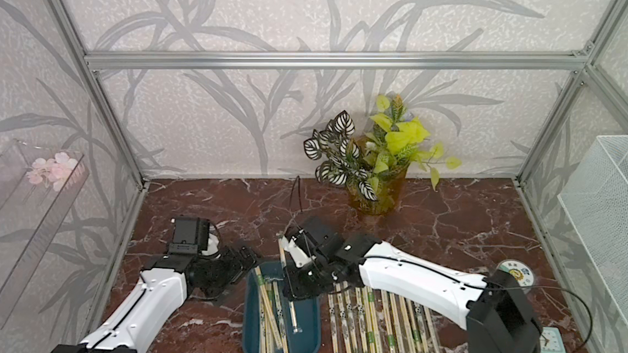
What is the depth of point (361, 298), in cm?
97.2
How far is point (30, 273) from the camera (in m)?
0.65
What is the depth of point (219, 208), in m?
1.16
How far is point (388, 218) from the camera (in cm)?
113.7
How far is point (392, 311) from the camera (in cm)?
95.0
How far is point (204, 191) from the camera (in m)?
1.20
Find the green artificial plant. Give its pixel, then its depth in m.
(392, 141), 0.978 m
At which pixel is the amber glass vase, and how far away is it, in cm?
(388, 186), 118.3 cm
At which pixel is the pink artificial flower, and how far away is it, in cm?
(54, 172), 77.9 cm
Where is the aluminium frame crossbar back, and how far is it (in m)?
(98, 61), 0.944 m
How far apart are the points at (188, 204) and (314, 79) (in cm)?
50.1
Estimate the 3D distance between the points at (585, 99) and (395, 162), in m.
0.50
